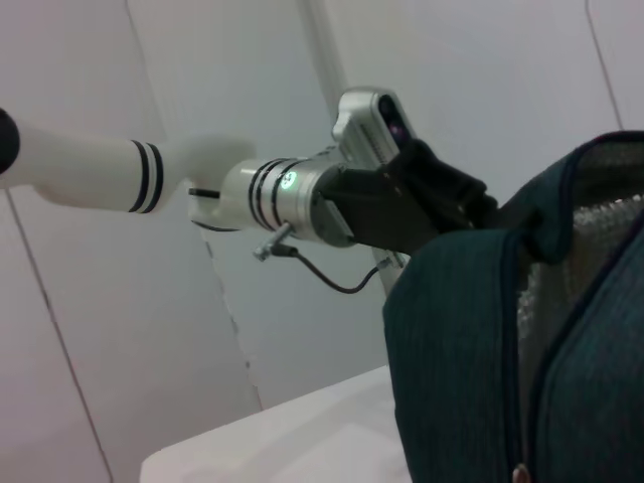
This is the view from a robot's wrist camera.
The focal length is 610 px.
From the lens, the spot at 151,223 is about 4.3 feet away.
In this image, the depth of the spot at 105,411 is roughly 4.4 feet.
Seen from the camera, the spot at 143,368 lies at a depth of 4.4 feet.
